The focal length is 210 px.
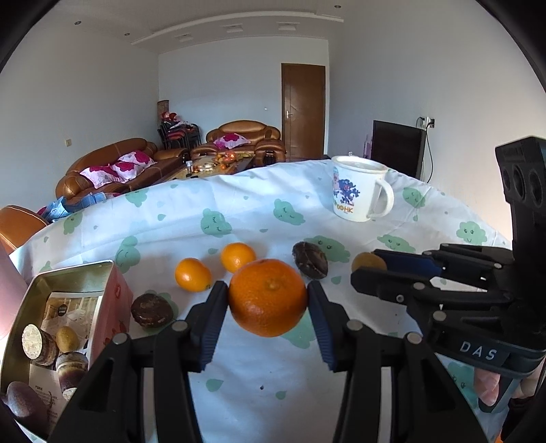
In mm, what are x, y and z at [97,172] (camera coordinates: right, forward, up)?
(-1850, 1635, 660)

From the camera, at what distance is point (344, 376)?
12.6 cm

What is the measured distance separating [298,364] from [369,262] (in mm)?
95

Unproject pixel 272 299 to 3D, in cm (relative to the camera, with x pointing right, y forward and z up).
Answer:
(0.3, 10.1, -3.3)

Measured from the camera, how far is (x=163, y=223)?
293mm

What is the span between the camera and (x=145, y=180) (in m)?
2.064

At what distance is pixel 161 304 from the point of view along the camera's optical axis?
0.550 ft

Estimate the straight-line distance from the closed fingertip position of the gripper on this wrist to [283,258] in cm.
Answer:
12.5

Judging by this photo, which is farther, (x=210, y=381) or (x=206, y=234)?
(x=206, y=234)

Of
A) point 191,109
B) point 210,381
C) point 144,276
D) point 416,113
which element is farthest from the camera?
point 191,109

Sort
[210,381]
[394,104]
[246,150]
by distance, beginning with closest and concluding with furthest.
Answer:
[210,381] → [394,104] → [246,150]

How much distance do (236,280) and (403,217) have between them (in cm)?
35.0

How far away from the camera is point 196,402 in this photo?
0.354ft

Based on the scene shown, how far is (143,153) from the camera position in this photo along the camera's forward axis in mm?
2536

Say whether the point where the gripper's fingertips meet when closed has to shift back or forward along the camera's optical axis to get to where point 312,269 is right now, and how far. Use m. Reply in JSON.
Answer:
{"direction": "forward", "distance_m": 0.075}

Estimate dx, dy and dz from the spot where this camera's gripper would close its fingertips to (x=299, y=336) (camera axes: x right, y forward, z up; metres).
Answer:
(0.028, 0.032, -0.054)

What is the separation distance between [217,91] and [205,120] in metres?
0.678

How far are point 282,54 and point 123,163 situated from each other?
3531 millimetres

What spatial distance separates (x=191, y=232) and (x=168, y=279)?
3.75 inches

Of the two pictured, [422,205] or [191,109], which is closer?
[422,205]

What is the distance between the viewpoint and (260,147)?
3089mm

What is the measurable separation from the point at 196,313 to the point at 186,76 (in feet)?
15.591

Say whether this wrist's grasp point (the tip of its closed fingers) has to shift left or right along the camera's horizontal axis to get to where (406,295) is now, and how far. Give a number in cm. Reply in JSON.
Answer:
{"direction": "right", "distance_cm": 7.8}

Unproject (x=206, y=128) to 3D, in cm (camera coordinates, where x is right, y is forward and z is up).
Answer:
(-123.6, 374.9, 214.3)

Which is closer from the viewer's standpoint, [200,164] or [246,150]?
[200,164]

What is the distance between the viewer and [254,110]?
3.602 meters

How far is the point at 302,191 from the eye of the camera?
1.244ft
